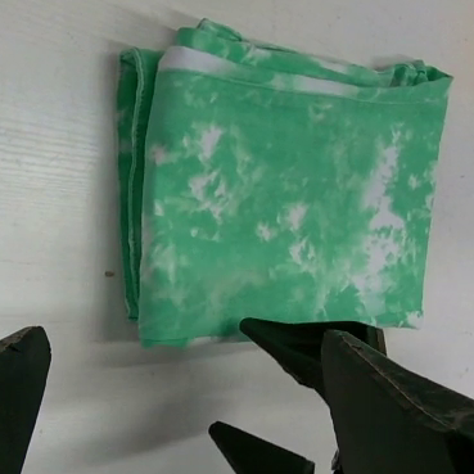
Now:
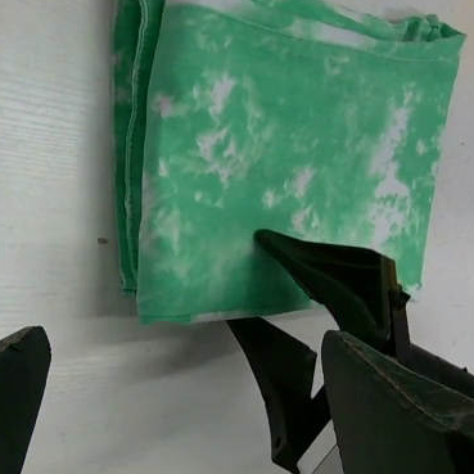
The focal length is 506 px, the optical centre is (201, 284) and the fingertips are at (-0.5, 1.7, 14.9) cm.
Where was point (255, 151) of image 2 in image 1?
[245, 190]
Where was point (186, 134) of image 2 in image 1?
[179, 178]
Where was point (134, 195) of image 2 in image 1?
[136, 233]
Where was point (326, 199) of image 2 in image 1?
[321, 232]
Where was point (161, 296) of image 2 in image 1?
[159, 321]
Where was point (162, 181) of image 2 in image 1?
[158, 220]
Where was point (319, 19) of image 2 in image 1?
[300, 73]
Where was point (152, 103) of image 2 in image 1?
[148, 152]
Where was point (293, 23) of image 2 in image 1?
[274, 78]
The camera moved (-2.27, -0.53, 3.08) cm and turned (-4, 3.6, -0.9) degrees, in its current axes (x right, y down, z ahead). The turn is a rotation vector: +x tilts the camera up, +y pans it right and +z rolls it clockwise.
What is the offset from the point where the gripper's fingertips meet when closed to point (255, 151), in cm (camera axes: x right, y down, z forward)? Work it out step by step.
Match in image 1: (245, 190)
Lens distortion: small
Without the rotation = (245, 190) rotated by (4, -3.6, 0.9) degrees = (215, 154)
Disparity in x = 215 - 255 = -40 px
Pixels from centre = 215 - 201 = 14 px
Depth = (focal length * move right - pixels from centre * move ahead) / disparity = (506 * (-2.27) - 14 * 3.08) / (-40) = (-1148.62 - 43.12) / (-40) = -1191.74 / (-40) = 29.8 cm
Right of the camera = (x - centre x) * depth / focal length = (255 - 201) * 29.8 / 506 = 3.2 cm
Down from the camera = (y - centre y) * depth / focal length = (151 - 284) * 29.8 / 506 = -7.8 cm
From the fingertips = (right, down, depth) - fingertips = (3.2, -7.8, 29.8) - (-0.5, 1.7, 14.9) = (3.7, -9.5, 14.9) cm
Would the fingertips close on that exact spot? no
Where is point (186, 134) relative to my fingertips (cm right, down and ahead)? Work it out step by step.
Match in image 1: (179, 178)
Lens distortion: small
Without the rotation = (179, 178) rotated by (4, -3.6, 0.9) degrees = (148, 139)
Disparity in x = 148 - 186 = -38 px
Pixels from centre = 148 - 201 = -53 px
Depth = (focal length * move right - pixels from centre * move ahead) / disparity = (506 * (-2.27) - (-53) * 3.08) / (-38) = (-1148.62 - (-163.24)) / (-38) = -985.38 / (-38) = 25.9 cm
Right of the camera = (x - centre x) * depth / focal length = (186 - 201) * 25.9 / 506 = -0.8 cm
Down from the camera = (y - centre y) * depth / focal length = (134 - 284) * 25.9 / 506 = -7.7 cm
From the fingertips = (right, down, depth) - fingertips = (-0.8, -7.7, 25.9) - (-0.5, 1.7, 14.9) = (-0.3, -9.4, 11.0) cm
Would the fingertips close on that exact spot? no
